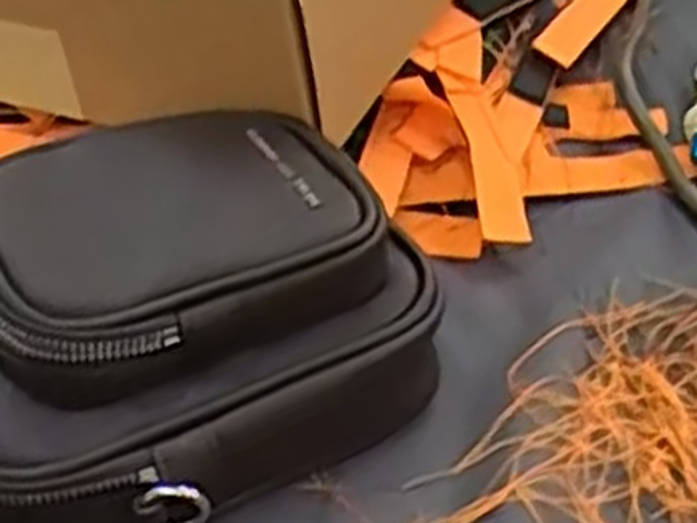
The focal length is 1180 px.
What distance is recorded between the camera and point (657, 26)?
0.596 meters

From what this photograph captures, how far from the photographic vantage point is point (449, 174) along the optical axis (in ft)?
1.648

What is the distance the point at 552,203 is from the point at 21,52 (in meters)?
0.231

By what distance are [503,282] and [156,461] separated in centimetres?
16.9

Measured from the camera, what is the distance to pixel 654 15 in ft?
1.985

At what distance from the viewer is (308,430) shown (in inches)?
14.97

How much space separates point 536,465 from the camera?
39.0 centimetres

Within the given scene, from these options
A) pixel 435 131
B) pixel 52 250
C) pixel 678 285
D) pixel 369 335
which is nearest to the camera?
pixel 52 250

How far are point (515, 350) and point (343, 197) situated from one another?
9.1 centimetres

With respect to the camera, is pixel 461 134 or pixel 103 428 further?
pixel 461 134

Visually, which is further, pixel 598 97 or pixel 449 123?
pixel 598 97

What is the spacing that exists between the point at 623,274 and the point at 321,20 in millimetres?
153

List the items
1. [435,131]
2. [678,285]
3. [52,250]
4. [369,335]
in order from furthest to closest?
[435,131] → [678,285] → [369,335] → [52,250]

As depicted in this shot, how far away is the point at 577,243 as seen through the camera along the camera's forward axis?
0.481 metres

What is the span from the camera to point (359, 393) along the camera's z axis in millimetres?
382

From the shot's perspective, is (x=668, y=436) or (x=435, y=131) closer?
(x=668, y=436)

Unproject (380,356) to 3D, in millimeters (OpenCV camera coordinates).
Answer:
(10, 31, 383)

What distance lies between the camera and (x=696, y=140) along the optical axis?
515 mm

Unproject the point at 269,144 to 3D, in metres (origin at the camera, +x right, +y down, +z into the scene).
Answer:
(-0.028, -0.041, 0.411)

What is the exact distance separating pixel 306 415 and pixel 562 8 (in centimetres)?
30.3

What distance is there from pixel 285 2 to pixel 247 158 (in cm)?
5.6

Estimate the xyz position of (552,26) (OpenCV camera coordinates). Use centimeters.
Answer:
(9.8, -11.3, 56.9)

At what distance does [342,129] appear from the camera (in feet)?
1.497
